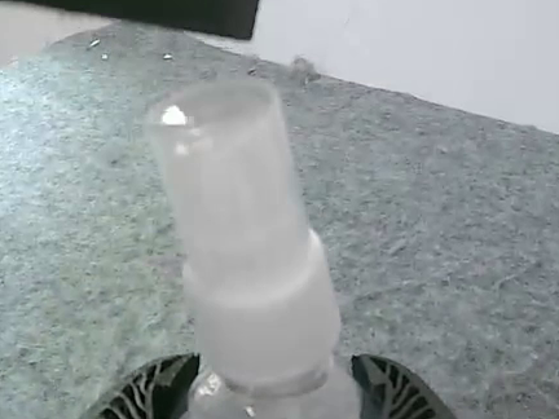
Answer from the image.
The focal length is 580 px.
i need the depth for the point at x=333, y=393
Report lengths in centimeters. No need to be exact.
Seen from the camera, the point at x=333, y=393 lies at a depth of 12 cm.
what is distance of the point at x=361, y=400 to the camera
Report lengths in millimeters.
The distance between the lens and the point at x=361, y=400 is 121 mm.
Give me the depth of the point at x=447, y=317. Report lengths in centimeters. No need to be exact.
The point at x=447, y=317 lies at roughly 26 cm from the camera.
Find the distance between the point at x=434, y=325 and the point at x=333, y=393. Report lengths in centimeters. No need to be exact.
The point at x=434, y=325 and the point at x=333, y=393 sit about 15 cm from each other.
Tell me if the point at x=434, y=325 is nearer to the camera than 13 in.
yes
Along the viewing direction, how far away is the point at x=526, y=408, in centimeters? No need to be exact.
From the viewpoint of this photo, the point at x=526, y=408 is 22 cm away.
